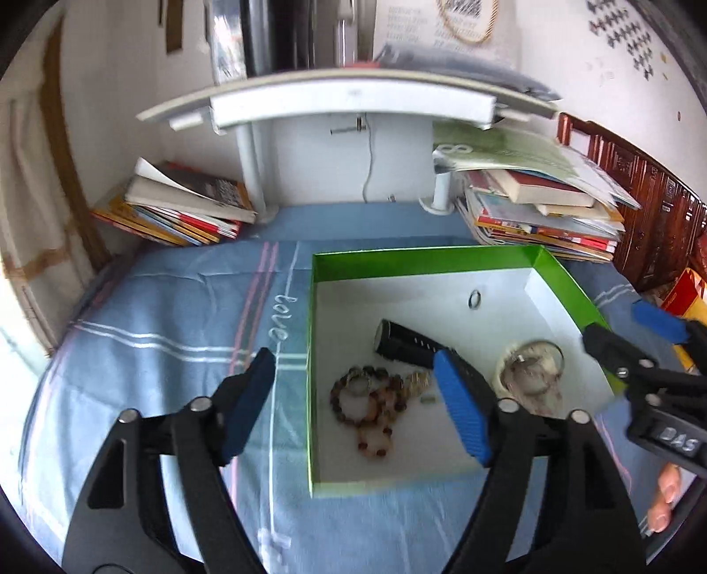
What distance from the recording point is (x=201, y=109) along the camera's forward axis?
189 mm

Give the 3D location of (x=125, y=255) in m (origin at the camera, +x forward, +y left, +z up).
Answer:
(0.394, 0.447, 0.048)

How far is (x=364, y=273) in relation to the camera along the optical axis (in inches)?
10.97

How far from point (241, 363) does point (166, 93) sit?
0.530 meters

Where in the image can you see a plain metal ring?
(474, 299)

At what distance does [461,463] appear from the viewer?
0.554 feet

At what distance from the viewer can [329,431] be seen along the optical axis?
0.643 feet

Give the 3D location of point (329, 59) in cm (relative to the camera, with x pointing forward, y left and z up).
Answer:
(27.3, 3.1, 29.4)

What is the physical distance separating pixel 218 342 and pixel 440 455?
0.247 m

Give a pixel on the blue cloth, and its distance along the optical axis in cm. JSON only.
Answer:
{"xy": [177, 309], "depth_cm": 30.2}

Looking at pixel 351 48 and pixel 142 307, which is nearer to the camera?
pixel 351 48

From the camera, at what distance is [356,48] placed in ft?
0.869

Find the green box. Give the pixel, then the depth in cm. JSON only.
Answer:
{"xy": [420, 258], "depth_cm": 27.3}

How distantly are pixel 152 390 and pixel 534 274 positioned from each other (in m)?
0.469

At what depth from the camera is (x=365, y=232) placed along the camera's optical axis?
17.67 inches

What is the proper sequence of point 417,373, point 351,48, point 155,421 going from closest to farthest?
1. point 155,421
2. point 417,373
3. point 351,48

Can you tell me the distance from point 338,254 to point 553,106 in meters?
0.302

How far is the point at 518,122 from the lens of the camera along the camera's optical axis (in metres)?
0.439

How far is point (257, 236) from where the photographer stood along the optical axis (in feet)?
1.431

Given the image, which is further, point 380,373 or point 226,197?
point 226,197
